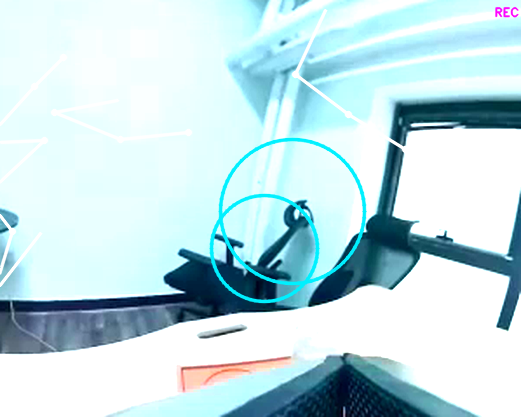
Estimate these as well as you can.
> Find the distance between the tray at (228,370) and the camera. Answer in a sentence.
From the lens, the tray at (228,370) is about 0.3 meters away.
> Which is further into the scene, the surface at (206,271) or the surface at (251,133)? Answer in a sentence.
Between the surface at (206,271) and the surface at (251,133), the one lying at greater depth is the surface at (251,133).
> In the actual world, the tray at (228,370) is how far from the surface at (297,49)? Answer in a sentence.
The 3D distance between the tray at (228,370) and the surface at (297,49) comes to 1.8 meters.
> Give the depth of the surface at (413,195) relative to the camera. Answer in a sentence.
The camera sees the surface at (413,195) at a depth of 1.5 meters.
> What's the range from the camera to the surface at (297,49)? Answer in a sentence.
The distance from the camera to the surface at (297,49) comes out to 1.6 meters.
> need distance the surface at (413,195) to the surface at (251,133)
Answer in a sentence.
The surface at (413,195) and the surface at (251,133) sit about 1.4 meters from each other.
